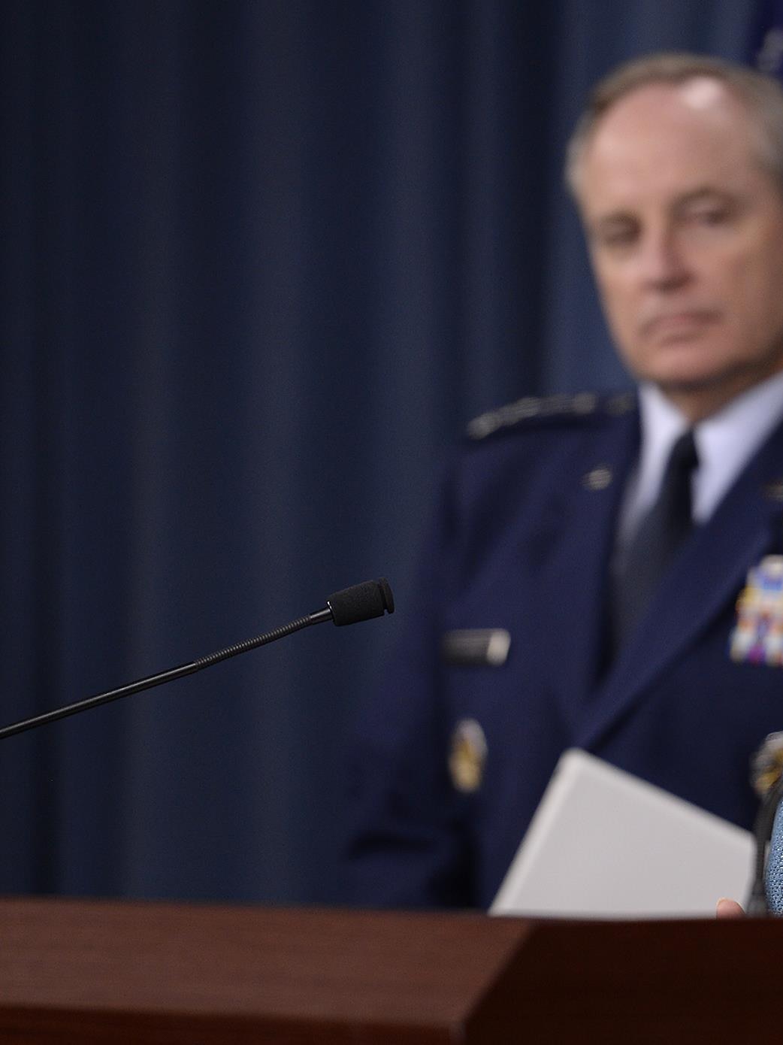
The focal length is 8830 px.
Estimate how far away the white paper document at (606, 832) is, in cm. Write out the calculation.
Edge pixels: (504, 877), (753, 875)
Physical size ≈ 15.6 cm
Size in the image = √((753 - 504)² + (877 - 875)²) = 249 px
Distance = focal length · physical size / size in the image = 8830 · 15.6 / 249 = 553.2 cm
